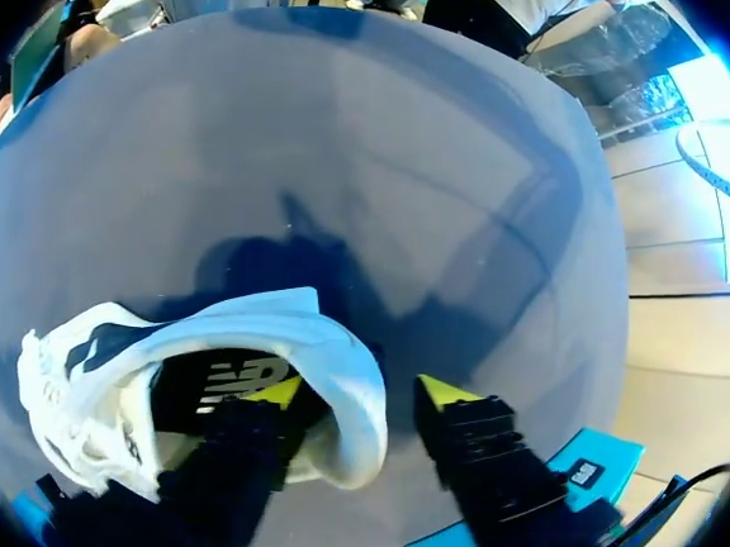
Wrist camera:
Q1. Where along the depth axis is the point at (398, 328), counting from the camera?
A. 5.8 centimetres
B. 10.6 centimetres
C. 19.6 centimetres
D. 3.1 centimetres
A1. C. 19.6 centimetres

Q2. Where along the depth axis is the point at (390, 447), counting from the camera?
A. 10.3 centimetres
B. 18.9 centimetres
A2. B. 18.9 centimetres

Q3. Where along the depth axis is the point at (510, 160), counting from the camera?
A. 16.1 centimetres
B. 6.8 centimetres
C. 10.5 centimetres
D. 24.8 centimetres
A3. D. 24.8 centimetres

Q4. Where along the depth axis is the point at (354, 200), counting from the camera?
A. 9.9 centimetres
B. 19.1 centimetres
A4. B. 19.1 centimetres

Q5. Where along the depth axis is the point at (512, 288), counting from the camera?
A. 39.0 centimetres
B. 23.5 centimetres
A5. B. 23.5 centimetres

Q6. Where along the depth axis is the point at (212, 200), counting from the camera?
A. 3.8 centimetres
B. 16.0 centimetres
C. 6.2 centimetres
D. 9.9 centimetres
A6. B. 16.0 centimetres

